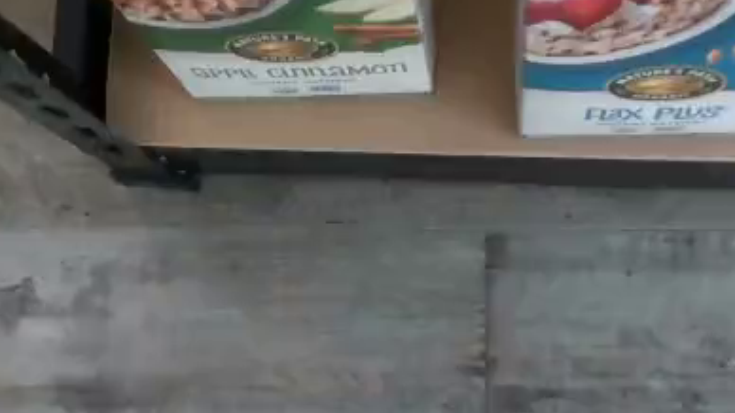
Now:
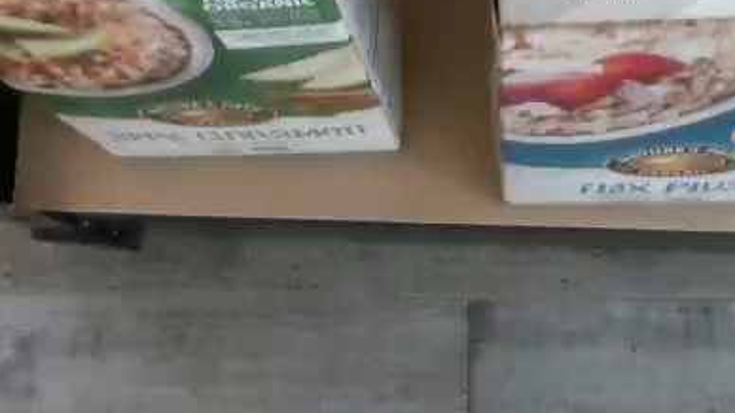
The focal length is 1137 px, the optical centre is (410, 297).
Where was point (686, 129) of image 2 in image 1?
[672, 50]
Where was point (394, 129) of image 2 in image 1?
[429, 73]
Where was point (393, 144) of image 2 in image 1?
[427, 87]
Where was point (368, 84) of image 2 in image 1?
[415, 20]
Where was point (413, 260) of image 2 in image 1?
[438, 199]
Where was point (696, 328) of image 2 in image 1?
[681, 255]
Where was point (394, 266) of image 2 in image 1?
[422, 204]
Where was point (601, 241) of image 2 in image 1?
[600, 182]
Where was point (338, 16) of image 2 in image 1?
out of view
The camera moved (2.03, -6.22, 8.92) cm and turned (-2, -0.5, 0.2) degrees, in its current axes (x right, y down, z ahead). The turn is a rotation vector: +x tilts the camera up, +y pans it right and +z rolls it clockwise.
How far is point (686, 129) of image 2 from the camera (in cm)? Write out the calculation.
Same point in image 1: (672, 50)
Lens distortion: small
Without the rotation = (672, 50) rotated by (2, 0.5, -0.2) degrees = (684, 7)
Parallax in y = 7 − 129 = -122 px
Pixels from centre = 7 − 297 = -290 px
Depth = (focal length × move down − pixels from centre × move ahead) ÷ parallax = (1137 × (-6.22) − (-290) × 8.92) ÷ (-122) = (-7072.14 − (-2586.8)) ÷ (-122) = -4485.34 ÷ (-122) = 36.8 cm
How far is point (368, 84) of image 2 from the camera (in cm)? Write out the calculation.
Same point in image 1: (415, 20)
Lens distortion: small
Without the rotation = (415, 20) rotated by (2, 0.5, -0.2) degrees = (424, -22)
Parallax in y = -22 − 84 = -106 px
Pixels from centre = -22 − 297 = -319 px
Depth = (focal length × move down − pixels from centre × move ahead) ÷ parallax = (1137 × (-6.22) − (-319) × 8.92) ÷ (-106) = (-7072.14 − (-2845.48)) ÷ (-106) = -4226.66 ÷ (-106) = 39.9 cm
